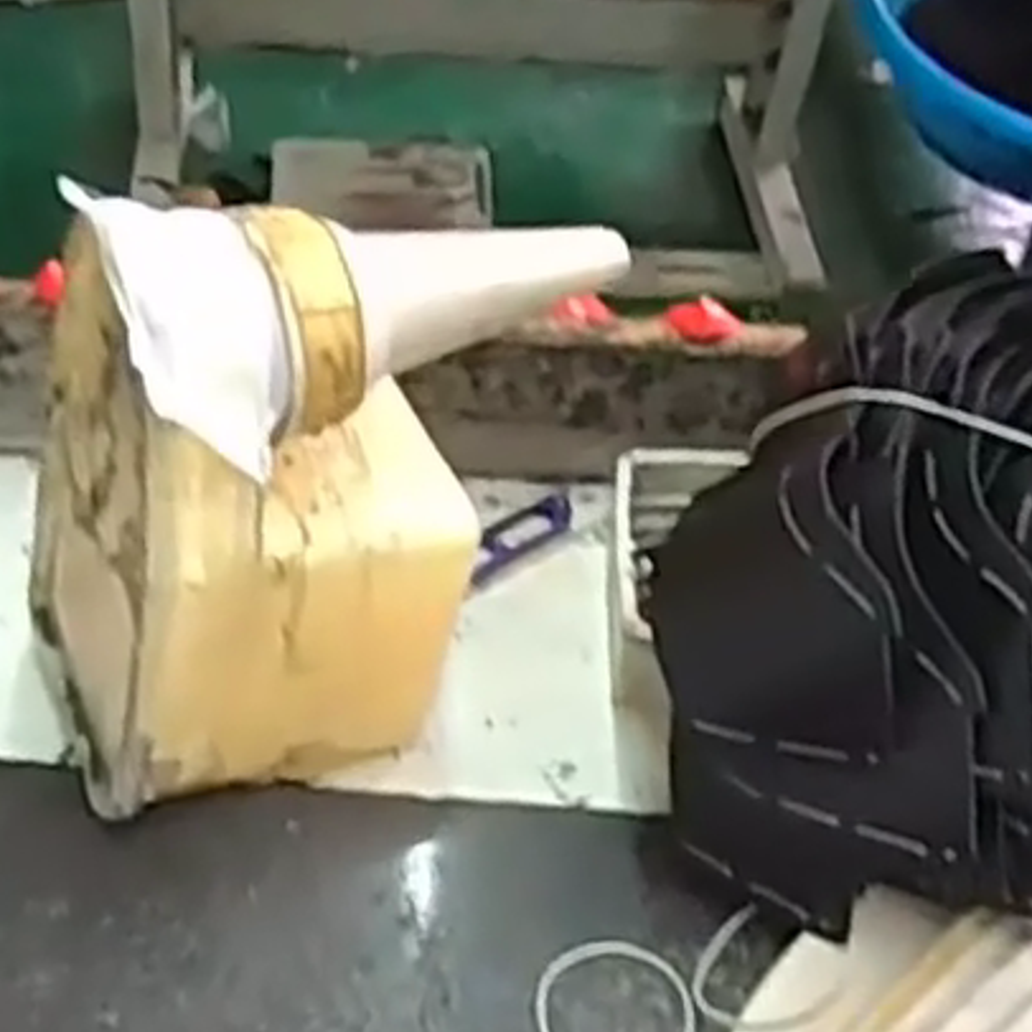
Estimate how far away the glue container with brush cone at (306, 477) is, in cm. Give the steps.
Endpoints: (132, 197), (132, 818)
Real size ≈ 21.2 cm
Size in the image = 818 - 197 = 621 px
Focal length ≈ 1620 px
Depth = focal length * real size / size in the image = 1620 * 21.2 / 621 = 55.3 cm
